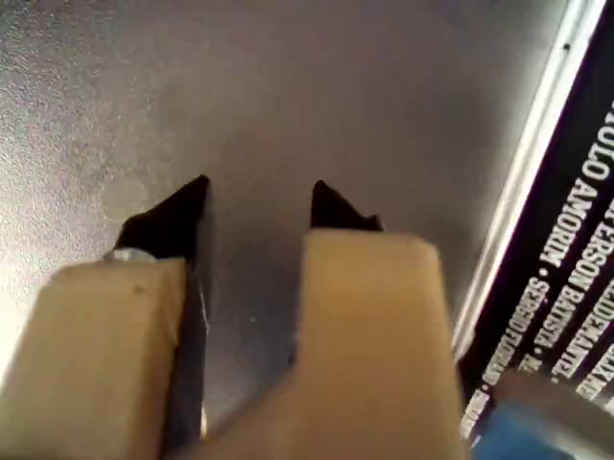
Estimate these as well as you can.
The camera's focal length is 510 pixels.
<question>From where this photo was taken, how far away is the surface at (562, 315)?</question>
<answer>I'd say 28.9 inches.</answer>
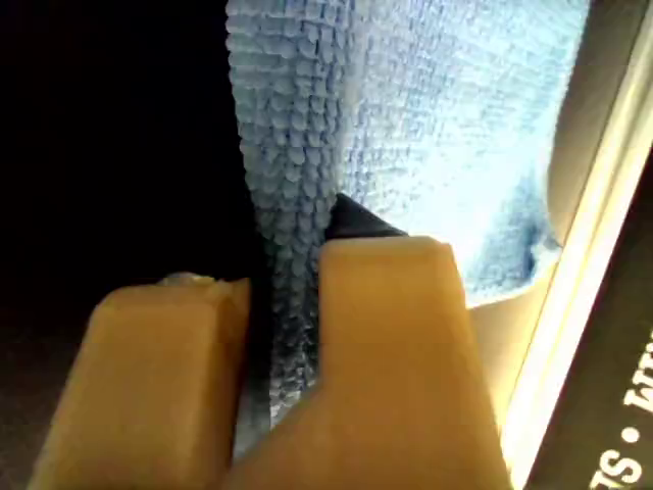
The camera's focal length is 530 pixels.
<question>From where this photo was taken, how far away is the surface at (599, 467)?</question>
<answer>I'd say 15.9 inches.</answer>
